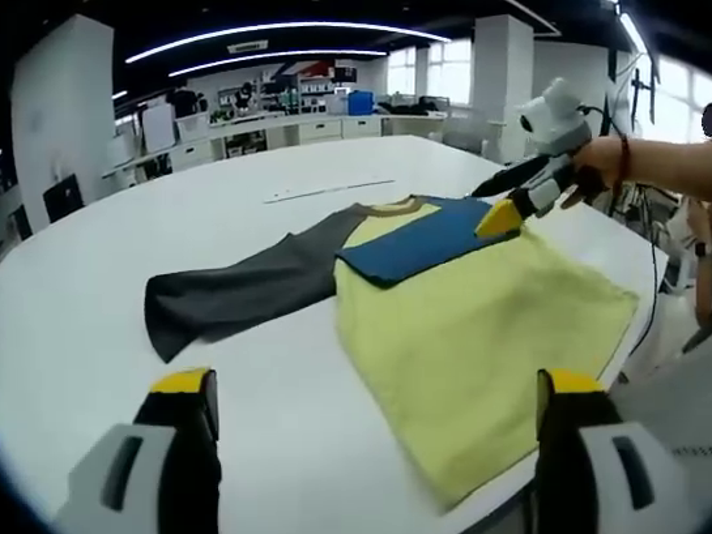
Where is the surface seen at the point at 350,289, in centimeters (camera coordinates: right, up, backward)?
(-0.6, -2.4, -29.7)

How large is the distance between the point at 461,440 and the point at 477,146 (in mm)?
2927

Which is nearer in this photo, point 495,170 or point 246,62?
point 495,170

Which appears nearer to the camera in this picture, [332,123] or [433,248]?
[433,248]

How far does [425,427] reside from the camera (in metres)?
0.170

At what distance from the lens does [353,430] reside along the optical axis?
17.3 cm

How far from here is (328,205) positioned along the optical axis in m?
0.497

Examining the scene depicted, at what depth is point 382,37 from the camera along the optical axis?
4949 mm

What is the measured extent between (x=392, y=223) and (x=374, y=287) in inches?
6.11

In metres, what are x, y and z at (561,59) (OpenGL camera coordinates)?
(3.620, 3.732, -2.798)

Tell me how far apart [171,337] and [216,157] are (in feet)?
7.754

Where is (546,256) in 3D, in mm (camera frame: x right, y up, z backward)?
(279, 13, -335)

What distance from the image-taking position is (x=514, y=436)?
149 mm

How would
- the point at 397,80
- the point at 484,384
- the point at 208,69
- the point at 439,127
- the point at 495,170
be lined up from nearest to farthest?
the point at 484,384 < the point at 495,170 < the point at 439,127 < the point at 208,69 < the point at 397,80

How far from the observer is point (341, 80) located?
14.949 feet

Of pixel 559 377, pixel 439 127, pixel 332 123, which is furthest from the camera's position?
pixel 439 127

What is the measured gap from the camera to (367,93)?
7.591ft

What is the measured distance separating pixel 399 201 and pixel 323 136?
82.04 inches

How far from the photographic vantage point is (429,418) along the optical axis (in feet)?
0.575

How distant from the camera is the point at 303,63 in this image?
5.414 m

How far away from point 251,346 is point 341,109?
2.939 metres

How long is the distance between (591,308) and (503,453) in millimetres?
224
